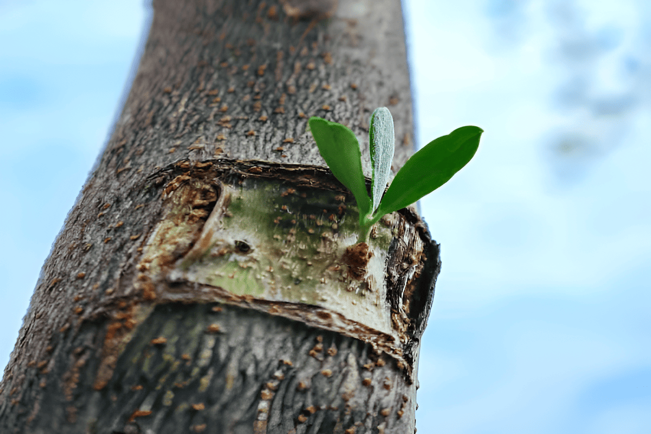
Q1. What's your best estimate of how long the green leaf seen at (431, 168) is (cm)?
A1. ~3.4 centimetres

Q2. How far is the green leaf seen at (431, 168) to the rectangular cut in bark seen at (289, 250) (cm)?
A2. ~4.2 centimetres

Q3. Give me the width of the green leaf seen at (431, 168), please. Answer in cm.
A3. ~1.0 centimetres

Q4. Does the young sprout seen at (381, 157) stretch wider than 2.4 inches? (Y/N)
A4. N

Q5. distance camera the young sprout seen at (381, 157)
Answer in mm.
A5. ~153 millimetres

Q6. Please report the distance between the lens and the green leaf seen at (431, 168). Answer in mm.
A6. ~149 millimetres

